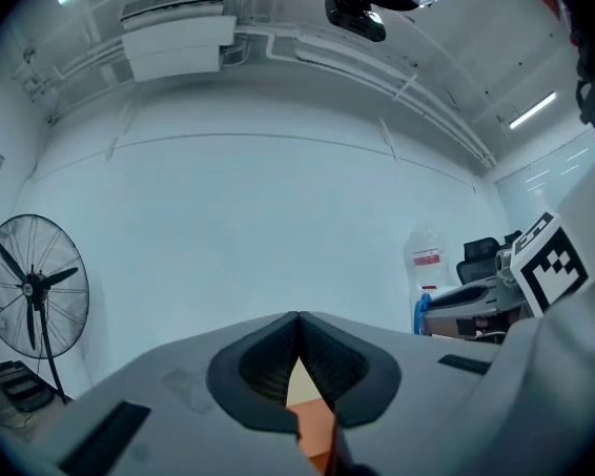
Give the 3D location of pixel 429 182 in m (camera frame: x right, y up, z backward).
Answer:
(1.515, 0.633, -1.465)

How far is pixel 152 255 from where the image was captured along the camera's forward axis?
67.0 centimetres

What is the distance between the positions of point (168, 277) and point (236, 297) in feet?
1.222

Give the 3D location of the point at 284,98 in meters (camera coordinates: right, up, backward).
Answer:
(-0.118, 1.314, -1.197)

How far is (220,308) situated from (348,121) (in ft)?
6.132

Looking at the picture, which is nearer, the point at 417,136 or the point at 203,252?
the point at 203,252

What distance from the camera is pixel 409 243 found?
106.5cm

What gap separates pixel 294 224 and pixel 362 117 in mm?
1534

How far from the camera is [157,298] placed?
2.067ft

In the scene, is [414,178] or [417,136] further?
[417,136]

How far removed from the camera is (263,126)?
3.430 ft

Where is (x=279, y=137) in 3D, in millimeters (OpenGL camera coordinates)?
(-134, 750, -1054)

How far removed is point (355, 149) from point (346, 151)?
0.399 feet

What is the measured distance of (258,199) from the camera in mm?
899

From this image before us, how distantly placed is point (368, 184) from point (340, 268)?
28.27 inches

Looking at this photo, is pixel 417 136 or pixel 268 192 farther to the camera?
pixel 417 136

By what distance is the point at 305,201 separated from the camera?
0.976 meters

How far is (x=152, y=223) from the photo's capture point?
0.704 meters

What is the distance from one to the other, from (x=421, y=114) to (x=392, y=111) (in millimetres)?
526

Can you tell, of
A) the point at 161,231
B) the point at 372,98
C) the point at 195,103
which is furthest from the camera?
the point at 372,98

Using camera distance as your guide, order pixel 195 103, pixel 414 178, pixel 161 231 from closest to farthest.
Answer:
pixel 161 231
pixel 195 103
pixel 414 178

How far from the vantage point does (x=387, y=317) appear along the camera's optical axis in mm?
933

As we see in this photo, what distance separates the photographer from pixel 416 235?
1.004 m
